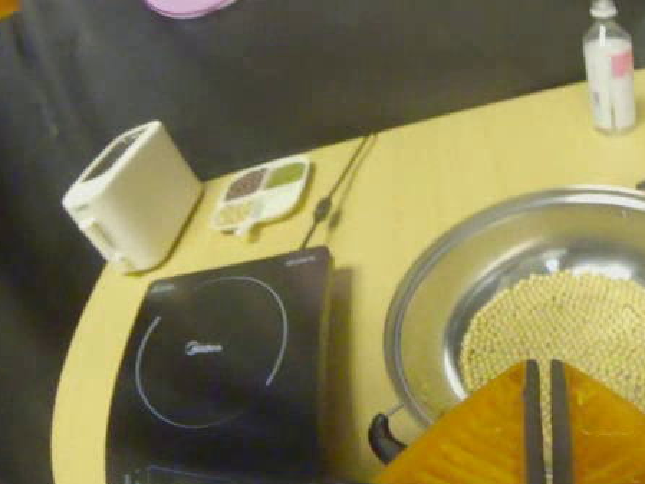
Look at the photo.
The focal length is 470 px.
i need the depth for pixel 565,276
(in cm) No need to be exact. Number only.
38
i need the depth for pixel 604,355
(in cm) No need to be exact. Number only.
31
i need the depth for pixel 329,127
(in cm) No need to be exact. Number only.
76
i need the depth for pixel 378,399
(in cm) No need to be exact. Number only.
39
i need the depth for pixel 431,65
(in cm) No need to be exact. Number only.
64
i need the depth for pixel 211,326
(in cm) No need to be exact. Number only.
47
